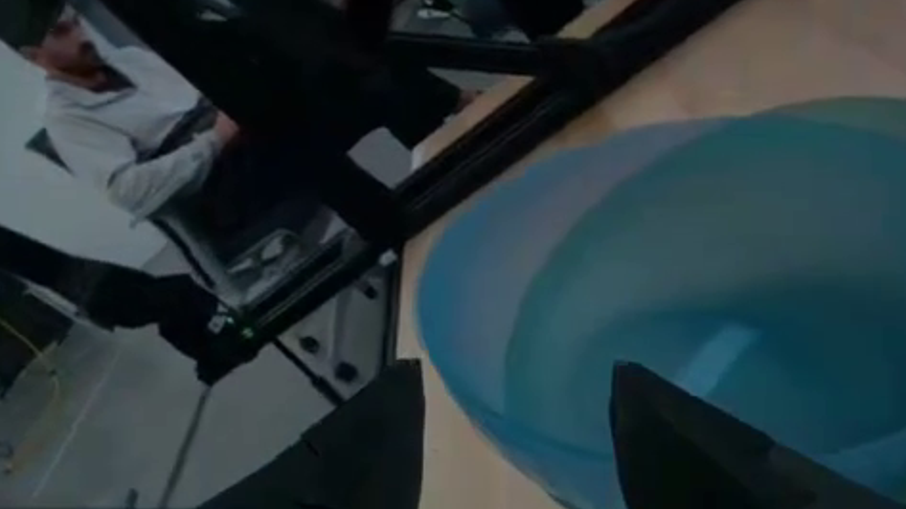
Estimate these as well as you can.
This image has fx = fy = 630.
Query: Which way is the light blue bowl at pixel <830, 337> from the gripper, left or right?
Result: Right, that's it.
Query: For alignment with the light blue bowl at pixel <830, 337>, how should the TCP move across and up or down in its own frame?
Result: You'd move 11.5 centimetres right and 3.3 centimetres down.
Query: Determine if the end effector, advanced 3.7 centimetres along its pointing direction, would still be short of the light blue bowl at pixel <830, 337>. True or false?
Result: true
